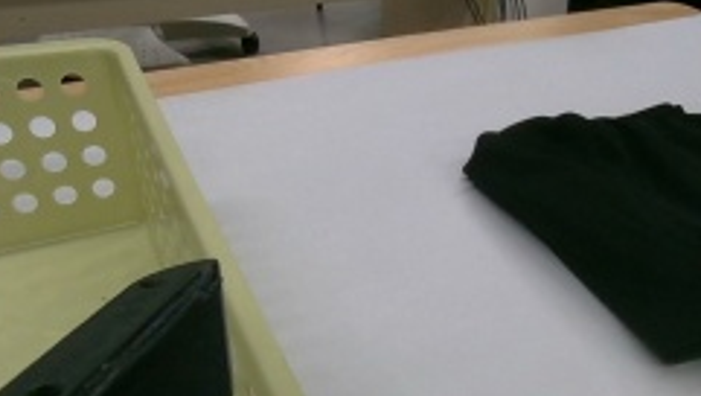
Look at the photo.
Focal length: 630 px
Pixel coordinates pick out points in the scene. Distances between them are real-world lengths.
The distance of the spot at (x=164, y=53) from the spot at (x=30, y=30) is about 50.2 centimetres.
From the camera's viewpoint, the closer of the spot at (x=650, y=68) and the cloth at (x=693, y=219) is the cloth at (x=693, y=219).
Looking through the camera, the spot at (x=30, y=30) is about 134.7 centimetres away.
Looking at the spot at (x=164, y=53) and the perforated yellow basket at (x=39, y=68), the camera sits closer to the perforated yellow basket at (x=39, y=68).
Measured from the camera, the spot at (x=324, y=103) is 41.8 centimetres away.
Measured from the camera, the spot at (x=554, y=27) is 60.5 centimetres away.
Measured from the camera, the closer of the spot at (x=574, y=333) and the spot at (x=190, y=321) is the spot at (x=190, y=321).
